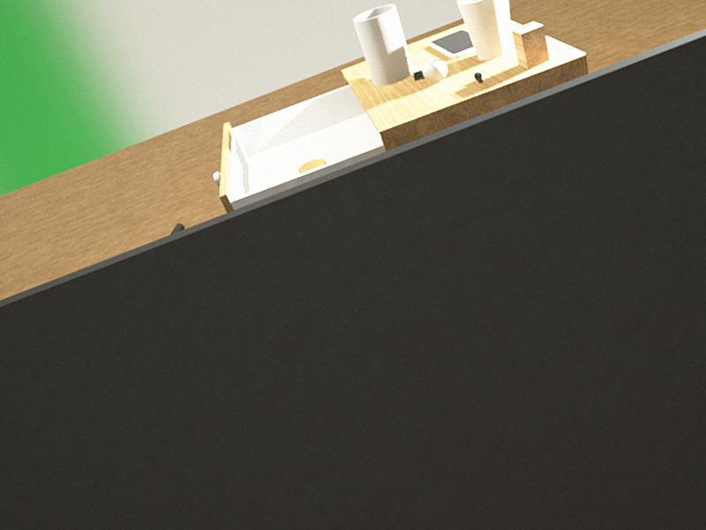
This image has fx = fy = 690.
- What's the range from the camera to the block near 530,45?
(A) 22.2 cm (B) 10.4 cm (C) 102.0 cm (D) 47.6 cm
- C
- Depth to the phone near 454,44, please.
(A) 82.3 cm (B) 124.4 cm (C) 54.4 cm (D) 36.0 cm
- B
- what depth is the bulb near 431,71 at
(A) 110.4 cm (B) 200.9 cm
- A
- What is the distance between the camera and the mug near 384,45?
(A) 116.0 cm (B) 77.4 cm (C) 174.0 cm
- A
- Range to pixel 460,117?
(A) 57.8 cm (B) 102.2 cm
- B
